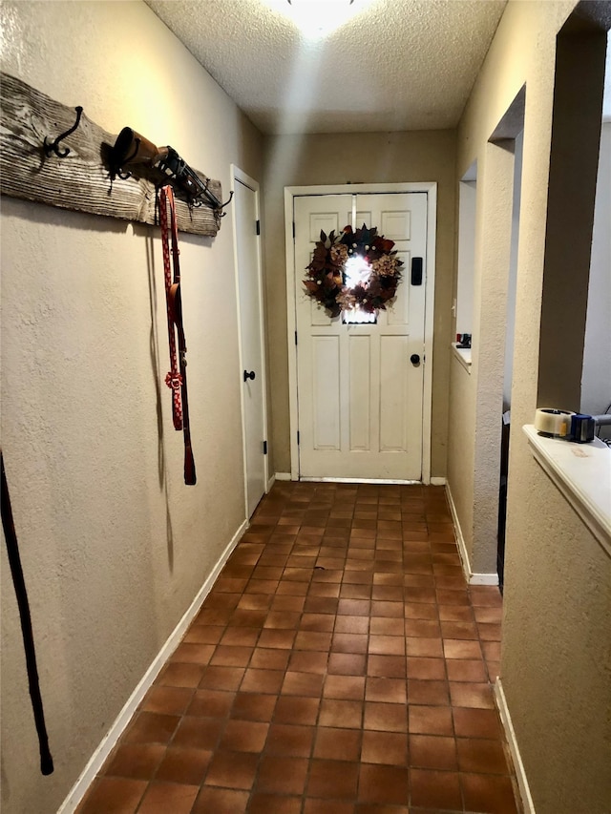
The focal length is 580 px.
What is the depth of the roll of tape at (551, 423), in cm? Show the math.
Endpoints: (534, 419), (571, 426)
True span ≈ 9.5 cm
Span in the image = sqrt((571 - 534)^2 + (426 - 419)^2) = 38 px
Distance from the camera = focal length * true span / span in the image = 580 * 9.5 / 38 = 145.0 cm
